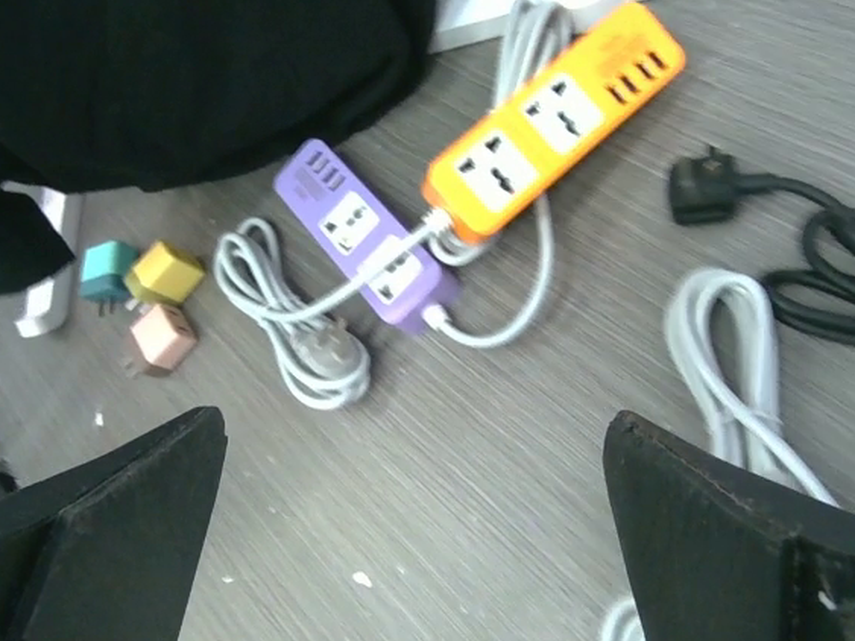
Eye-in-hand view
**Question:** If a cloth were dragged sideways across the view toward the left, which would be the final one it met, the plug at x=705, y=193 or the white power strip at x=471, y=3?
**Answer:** The white power strip.

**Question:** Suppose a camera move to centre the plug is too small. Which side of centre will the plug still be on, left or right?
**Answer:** Right.

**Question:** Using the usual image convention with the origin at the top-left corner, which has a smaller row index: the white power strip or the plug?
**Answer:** The white power strip.

